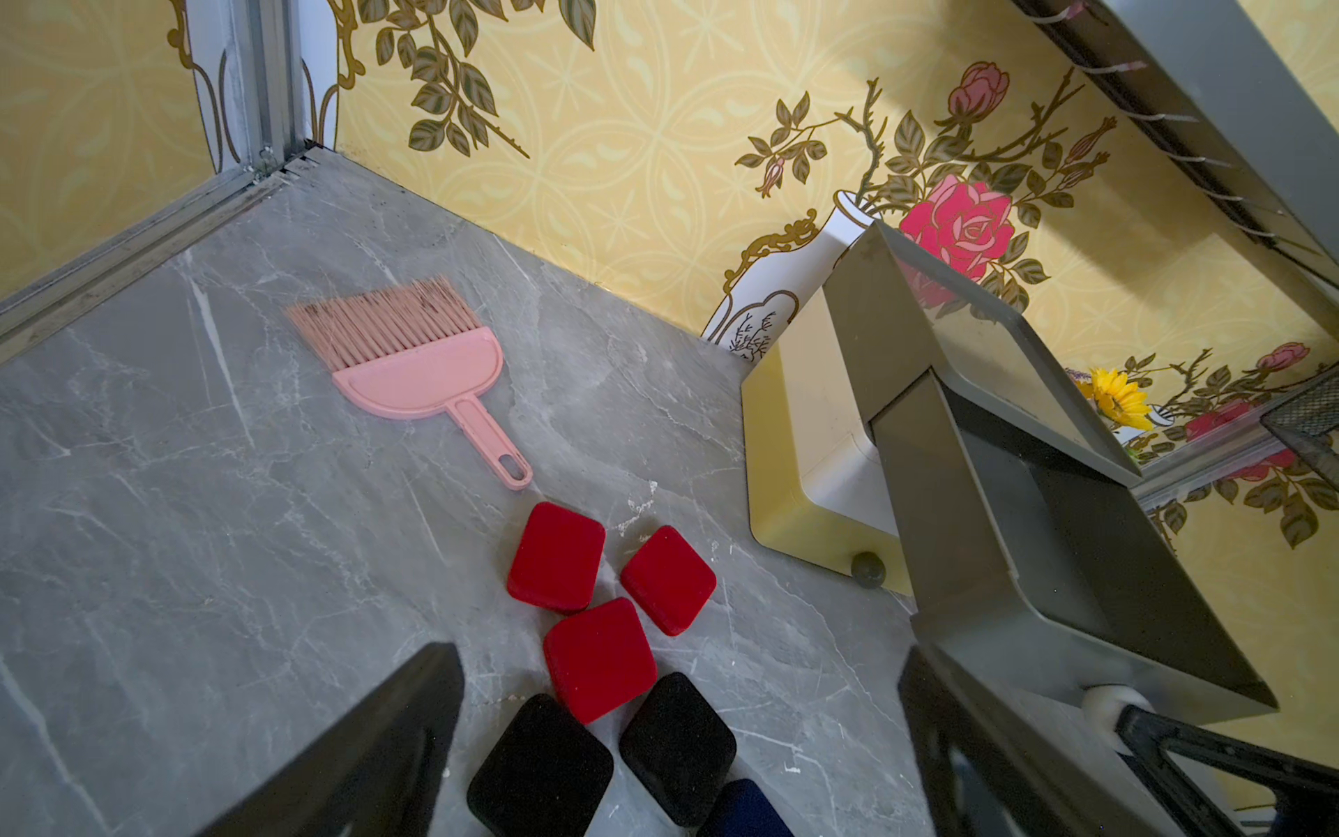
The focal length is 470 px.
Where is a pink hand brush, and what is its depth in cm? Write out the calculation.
Position in the image: (406, 347)
Edges: (358, 296), (527, 484)
Span in the image = sqrt((527 - 358)^2 + (484 - 296)^2) = 253 px
True span: about 19.0 cm
Depth = focal length * true span / span in the image = 470 * 19.0 / 253 = 35.3 cm
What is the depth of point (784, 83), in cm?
41.8
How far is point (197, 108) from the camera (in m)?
0.376
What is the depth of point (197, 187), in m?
0.397
